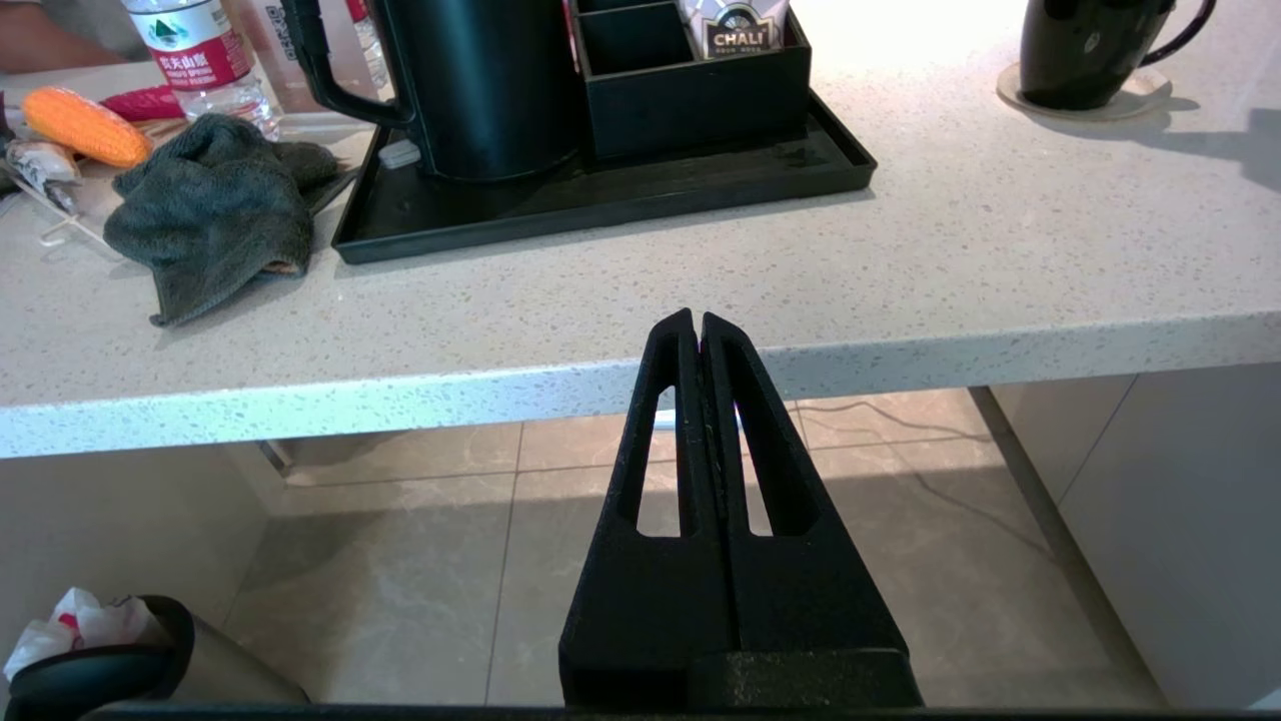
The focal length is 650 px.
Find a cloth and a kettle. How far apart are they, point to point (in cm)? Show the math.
Cloth: at (211, 221), depth ~ 44.3 cm
Kettle: at (486, 106), depth ~ 44.3 cm
Gap across the image ~ 20.4 cm
Depth gap = 44.3 - 44.3 = 0.0 cm
Total distance = sqrt(gap across the image**2 + depth gap**2) = sqrt(20.4**2 + 0.0**2) = 20.4 cm
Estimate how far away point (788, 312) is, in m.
0.35
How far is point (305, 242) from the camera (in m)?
0.43
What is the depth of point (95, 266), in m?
0.46
